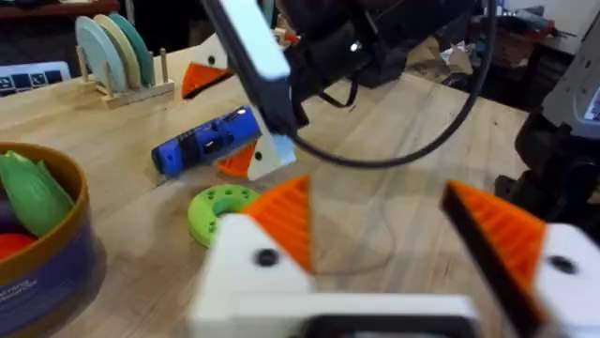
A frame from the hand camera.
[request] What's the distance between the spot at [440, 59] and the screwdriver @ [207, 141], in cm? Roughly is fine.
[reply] The distance is about 129 cm.
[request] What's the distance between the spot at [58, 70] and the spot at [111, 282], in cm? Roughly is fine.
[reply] The distance is about 135 cm.
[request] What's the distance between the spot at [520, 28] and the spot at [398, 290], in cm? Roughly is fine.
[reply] The distance is about 195 cm.
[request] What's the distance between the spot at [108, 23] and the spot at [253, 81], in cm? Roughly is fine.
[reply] The distance is about 39 cm.
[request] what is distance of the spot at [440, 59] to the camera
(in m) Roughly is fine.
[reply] Depth: 1.43 m.
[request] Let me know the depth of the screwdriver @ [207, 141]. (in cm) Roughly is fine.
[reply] I'd estimate 44 cm.
